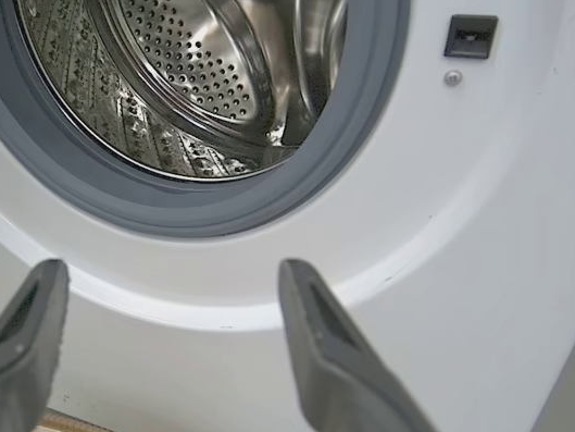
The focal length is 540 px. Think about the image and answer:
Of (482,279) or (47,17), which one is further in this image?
(47,17)

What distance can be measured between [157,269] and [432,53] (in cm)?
27.0

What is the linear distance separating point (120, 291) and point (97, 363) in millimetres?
105

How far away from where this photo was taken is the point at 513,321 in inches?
15.14

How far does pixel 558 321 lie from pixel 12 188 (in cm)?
43.7

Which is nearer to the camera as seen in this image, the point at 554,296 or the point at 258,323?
the point at 554,296

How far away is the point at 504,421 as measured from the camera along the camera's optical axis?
432 mm

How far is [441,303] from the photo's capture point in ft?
1.28

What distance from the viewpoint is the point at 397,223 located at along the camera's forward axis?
0.39m

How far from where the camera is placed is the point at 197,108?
79.0 centimetres

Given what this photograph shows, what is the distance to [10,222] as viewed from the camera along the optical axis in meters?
0.48

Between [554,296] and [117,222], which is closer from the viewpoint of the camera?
[554,296]

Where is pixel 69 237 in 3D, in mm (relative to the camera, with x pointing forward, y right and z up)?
(471, -201, -19)

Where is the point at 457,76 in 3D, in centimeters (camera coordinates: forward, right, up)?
(33.1, 9.1, 7.7)

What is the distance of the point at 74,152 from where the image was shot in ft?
1.52

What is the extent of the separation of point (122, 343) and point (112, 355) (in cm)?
2.7

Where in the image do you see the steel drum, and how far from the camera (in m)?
(189, 22), 0.743 m

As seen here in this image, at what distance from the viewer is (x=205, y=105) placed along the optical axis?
2.600 ft
